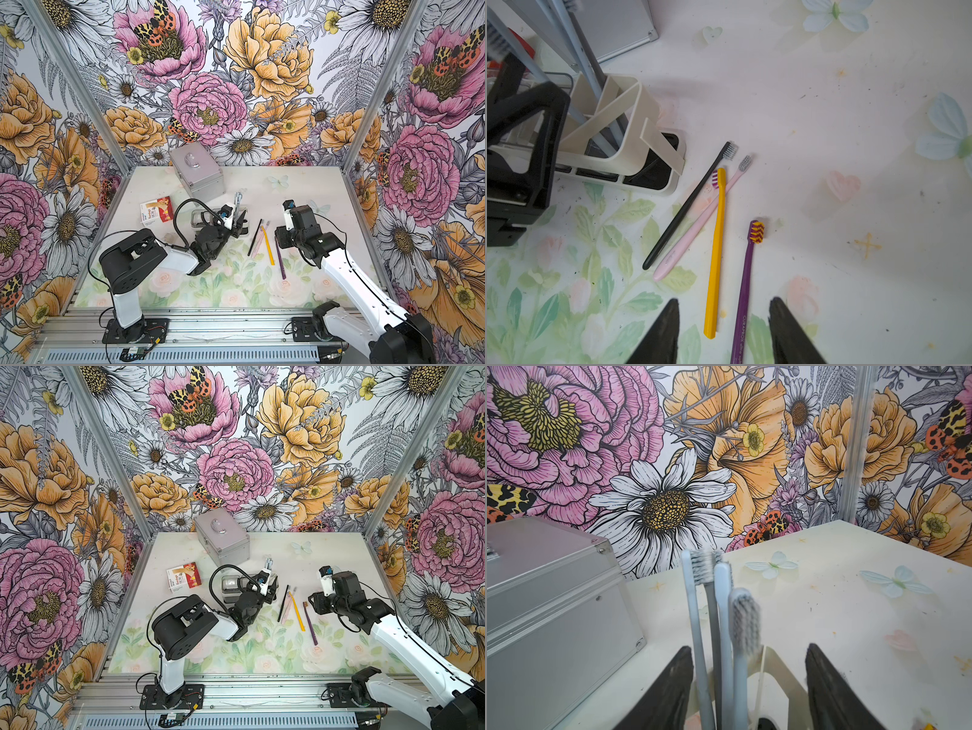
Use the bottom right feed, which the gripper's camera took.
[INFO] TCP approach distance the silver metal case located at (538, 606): 81 millimetres
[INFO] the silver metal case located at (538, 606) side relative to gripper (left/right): left
